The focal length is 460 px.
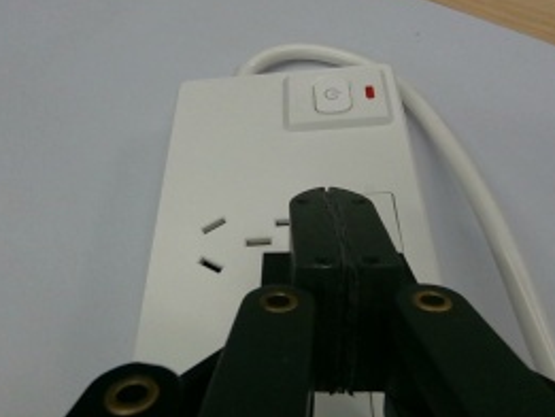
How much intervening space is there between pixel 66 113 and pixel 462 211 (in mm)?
182

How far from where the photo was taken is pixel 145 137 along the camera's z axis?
20.6cm

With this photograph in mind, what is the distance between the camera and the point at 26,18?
0.271 metres

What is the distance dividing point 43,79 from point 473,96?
20.9 centimetres

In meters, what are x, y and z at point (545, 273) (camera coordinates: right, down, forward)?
(0.089, 0.021, 0.151)

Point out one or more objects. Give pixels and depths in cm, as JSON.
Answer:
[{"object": "power button", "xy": [324, 103], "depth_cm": 16.6}, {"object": "small red indicator", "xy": [368, 92], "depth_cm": 16.7}]

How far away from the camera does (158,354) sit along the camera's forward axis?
12.5cm

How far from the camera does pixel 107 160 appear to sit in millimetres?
201

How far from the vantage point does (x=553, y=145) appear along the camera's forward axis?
0.585 feet

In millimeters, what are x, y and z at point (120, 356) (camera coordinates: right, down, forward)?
(-51, 48, 152)

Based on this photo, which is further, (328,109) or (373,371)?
(328,109)

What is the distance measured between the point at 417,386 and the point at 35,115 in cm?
21.8

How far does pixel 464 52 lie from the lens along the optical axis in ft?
0.697

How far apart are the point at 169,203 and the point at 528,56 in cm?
17.4

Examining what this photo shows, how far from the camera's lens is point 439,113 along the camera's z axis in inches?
7.63

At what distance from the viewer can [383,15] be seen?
0.235 meters

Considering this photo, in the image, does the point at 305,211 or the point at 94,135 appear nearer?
the point at 305,211

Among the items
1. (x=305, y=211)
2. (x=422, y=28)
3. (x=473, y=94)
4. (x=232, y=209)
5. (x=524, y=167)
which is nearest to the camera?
(x=305, y=211)
